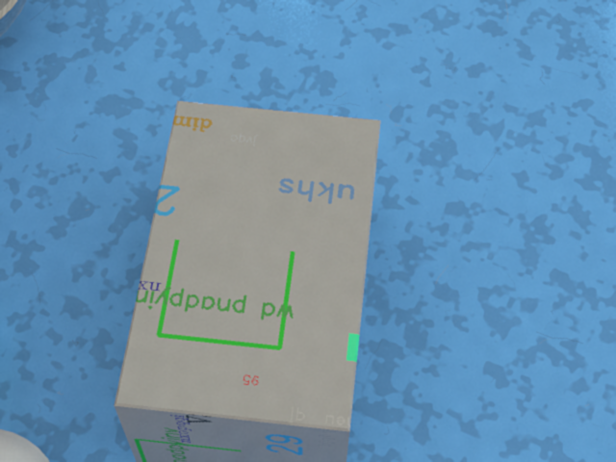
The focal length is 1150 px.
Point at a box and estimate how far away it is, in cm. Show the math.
Pixel: (251, 289)
Endpoints: (141, 279), (362, 301)
Size in the image = sqrt((362 - 141)^2 + (301 - 279)^2) = 222 px
Actual size ≈ 8.0 cm
Depth = focal length * actual size / size in the image = 1150 * 8.0 / 222 = 41.4 cm
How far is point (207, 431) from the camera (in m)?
0.403
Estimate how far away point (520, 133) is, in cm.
52.2
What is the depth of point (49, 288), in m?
0.482
